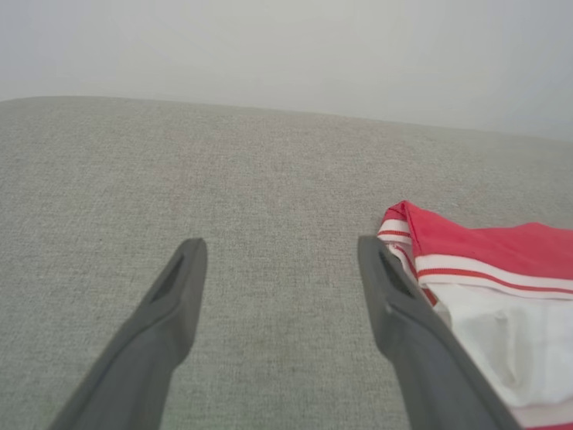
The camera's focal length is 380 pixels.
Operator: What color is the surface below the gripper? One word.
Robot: Grey
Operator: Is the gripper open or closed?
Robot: It is open.
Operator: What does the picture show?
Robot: A red and white striped cloth lies at the right on a grey fabric-like surface, with two dark gripper fingers in the foreground and a pale wall behind.
Operator: So how far away from us is point (410,246) in this picture in inches? Format: JSON
Robot: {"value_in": 9.1}
